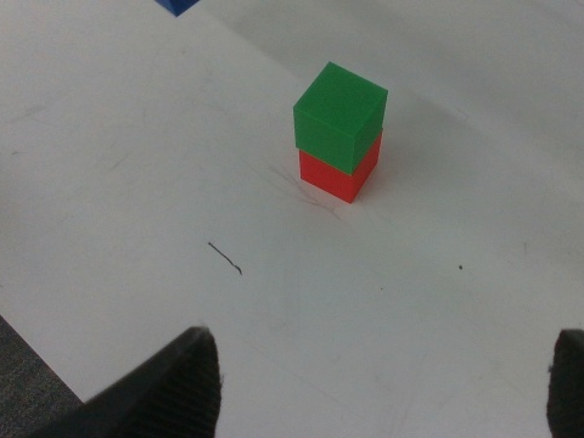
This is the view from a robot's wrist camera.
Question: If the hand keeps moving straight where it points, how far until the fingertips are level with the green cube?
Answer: 29.3 centimeters

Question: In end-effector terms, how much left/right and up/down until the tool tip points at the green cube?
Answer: 1.9 centimeters to the left; 1.3 centimeters up

